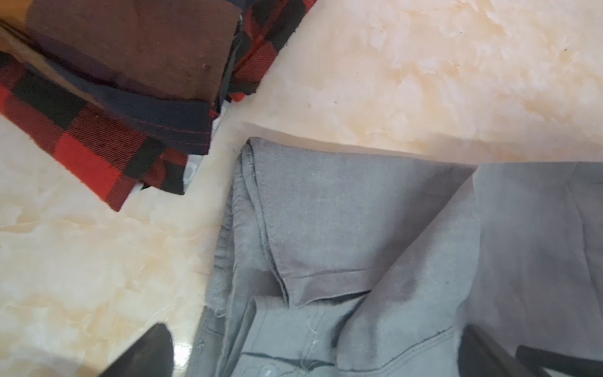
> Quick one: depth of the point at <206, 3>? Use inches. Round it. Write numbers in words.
six inches
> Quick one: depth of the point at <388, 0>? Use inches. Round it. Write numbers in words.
eleven inches
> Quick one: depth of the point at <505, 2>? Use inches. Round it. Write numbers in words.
eleven inches
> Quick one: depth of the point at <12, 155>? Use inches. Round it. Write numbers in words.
nine inches
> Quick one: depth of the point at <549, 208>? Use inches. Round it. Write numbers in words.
eleven inches
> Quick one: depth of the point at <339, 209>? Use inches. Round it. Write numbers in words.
ten inches
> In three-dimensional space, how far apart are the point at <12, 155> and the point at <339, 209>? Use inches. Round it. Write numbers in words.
nine inches
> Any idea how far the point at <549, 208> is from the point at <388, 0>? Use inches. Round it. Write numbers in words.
nine inches
